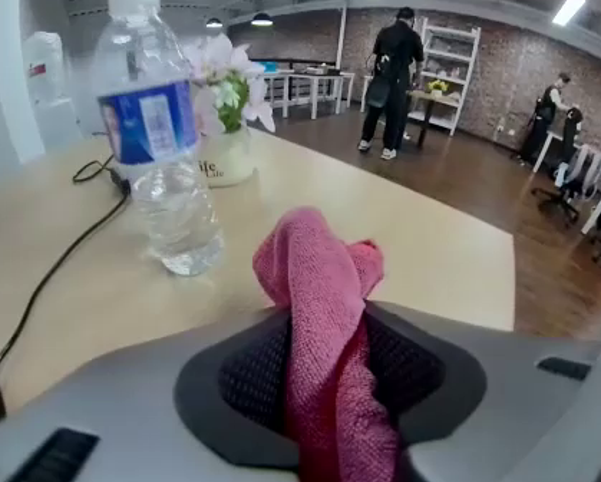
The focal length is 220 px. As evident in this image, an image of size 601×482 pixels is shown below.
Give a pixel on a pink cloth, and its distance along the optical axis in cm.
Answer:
(327, 313), 10.2 cm

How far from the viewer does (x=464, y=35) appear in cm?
196.5

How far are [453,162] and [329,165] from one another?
2.743 meters

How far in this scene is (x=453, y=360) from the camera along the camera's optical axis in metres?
0.053

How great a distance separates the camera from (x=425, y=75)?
2.771 metres

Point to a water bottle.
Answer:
(157, 139)

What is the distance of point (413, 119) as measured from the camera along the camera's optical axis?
3345 millimetres

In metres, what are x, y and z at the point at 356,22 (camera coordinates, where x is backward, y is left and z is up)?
(-3.015, -1.102, 4.581)

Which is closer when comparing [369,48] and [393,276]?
[393,276]

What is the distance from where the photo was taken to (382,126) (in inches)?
116.71

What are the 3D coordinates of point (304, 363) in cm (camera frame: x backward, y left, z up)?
(-9.7, -0.1, -5.7)

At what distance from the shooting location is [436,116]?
10.446 feet

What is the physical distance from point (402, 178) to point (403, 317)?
2.165 metres

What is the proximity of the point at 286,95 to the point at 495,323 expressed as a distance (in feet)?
12.887

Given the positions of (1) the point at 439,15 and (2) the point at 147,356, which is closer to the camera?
(2) the point at 147,356

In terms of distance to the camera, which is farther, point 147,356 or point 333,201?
point 333,201

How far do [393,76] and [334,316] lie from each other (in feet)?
8.165

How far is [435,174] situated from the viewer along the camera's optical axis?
1.992 meters

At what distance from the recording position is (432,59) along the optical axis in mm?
2609
